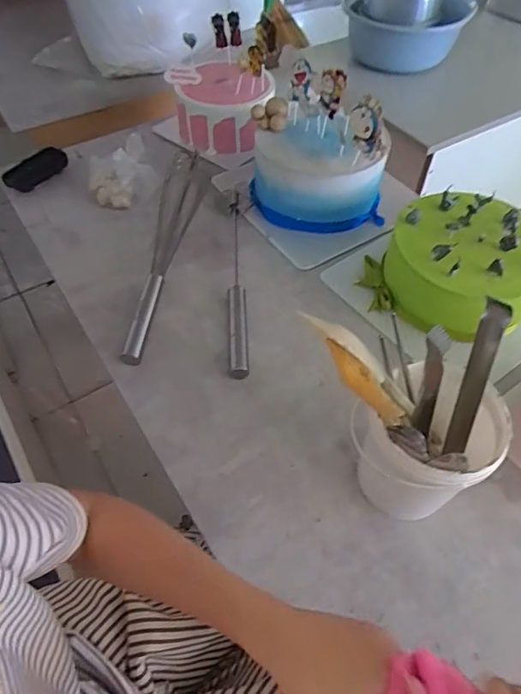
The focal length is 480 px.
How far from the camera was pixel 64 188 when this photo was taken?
0.793m

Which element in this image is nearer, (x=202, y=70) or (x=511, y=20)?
(x=202, y=70)

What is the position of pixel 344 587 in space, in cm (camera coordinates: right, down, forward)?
(7.9, 22.7, 45.5)

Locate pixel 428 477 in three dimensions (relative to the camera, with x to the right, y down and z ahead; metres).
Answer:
(0.132, 0.103, 0.380)

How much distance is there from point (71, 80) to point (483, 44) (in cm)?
116.6

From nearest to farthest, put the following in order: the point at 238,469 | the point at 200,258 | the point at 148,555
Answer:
the point at 148,555 < the point at 238,469 < the point at 200,258

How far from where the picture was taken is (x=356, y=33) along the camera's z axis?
114.2 cm

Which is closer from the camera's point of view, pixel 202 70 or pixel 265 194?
pixel 265 194

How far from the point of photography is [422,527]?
48.4 centimetres

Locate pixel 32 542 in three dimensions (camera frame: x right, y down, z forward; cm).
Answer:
(-14.8, 12.7, 31.4)

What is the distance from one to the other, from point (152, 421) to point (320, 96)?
0.503 metres

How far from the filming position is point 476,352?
1.347 ft

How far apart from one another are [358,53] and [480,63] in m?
0.525

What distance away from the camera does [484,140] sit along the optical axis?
3.500 feet

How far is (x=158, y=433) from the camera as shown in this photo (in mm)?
544

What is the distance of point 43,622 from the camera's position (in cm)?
32.4

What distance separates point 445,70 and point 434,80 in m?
0.039

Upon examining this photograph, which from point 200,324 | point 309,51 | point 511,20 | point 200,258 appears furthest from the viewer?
point 511,20

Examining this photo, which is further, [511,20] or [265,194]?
[511,20]

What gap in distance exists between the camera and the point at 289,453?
535 mm

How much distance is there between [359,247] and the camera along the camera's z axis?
72.6 cm

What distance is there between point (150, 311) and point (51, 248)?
231 mm

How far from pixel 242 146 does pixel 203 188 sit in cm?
13.1
